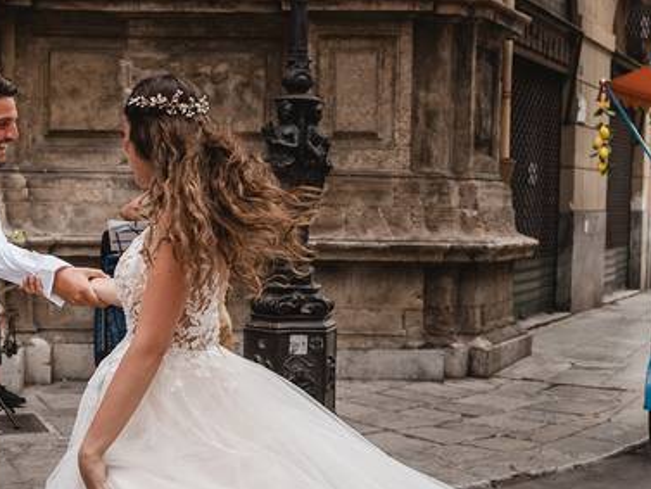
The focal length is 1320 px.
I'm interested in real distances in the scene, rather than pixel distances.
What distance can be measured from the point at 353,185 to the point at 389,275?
869mm

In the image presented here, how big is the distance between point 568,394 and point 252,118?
3.70 metres

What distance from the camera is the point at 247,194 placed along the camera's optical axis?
3494mm

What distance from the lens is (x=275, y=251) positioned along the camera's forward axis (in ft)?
11.8

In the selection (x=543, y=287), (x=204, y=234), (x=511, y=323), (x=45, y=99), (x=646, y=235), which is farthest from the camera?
(x=646, y=235)

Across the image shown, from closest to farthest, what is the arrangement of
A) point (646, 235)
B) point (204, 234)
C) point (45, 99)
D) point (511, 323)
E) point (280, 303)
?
point (204, 234) → point (280, 303) → point (45, 99) → point (511, 323) → point (646, 235)

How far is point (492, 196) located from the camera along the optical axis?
13.0 metres

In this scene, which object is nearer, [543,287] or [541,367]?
[541,367]

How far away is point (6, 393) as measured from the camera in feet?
31.0

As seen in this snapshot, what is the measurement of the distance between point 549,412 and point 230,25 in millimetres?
4399

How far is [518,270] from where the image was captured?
1691cm

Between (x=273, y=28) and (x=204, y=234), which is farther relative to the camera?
(x=273, y=28)

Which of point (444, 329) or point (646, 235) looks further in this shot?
point (646, 235)

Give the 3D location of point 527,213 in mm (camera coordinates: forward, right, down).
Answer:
(17446, 2559, -379)

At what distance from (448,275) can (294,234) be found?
28.4 ft

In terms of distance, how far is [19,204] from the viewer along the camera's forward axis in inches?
441

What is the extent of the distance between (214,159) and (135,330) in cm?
49

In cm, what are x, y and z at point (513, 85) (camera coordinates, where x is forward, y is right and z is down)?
(1632, 221, -187)

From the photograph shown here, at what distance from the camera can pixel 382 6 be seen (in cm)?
1191

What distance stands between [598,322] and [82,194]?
8.76m

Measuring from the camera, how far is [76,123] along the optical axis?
11.8 metres

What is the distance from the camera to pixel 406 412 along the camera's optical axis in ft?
34.1

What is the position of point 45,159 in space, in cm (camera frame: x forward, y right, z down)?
(1164, -248, -76)
